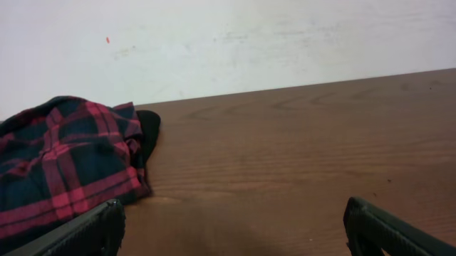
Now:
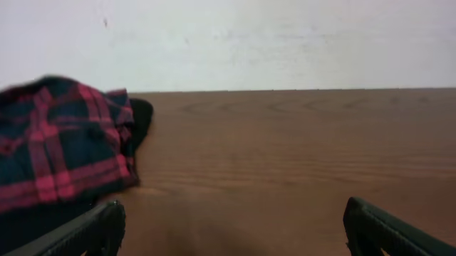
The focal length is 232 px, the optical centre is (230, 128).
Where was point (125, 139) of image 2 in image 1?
[134, 151]
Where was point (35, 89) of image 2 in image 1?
[47, 111]
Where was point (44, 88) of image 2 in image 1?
[54, 109]
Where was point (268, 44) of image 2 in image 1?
[267, 43]
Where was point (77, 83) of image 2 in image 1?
[84, 101]
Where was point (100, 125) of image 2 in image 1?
[109, 139]
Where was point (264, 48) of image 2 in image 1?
[264, 47]
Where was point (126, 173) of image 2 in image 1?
[138, 185]
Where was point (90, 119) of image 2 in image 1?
[100, 134]
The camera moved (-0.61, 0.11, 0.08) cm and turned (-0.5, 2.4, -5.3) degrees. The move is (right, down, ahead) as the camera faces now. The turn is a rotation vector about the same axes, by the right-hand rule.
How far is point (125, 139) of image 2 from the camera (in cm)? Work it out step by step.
Same point in image 1: (134, 151)
Lens distortion: small
Corrected for the turn = (134, 151) rotated by (0.5, -2.4, 5.3) degrees = (121, 140)
Parallax in x = 121 - 125 = -4 px, too small to triangulate
Depth by eye: about 35.3 cm
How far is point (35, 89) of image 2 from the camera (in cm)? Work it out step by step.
Same point in image 1: (47, 111)
Lens distortion: small
Corrected for the turn = (47, 111) rotated by (0.5, -2.4, 5.3) degrees = (33, 90)
Parallax in x = 33 - 35 = -2 px, too small to triangulate
Depth by eye: about 35.4 cm
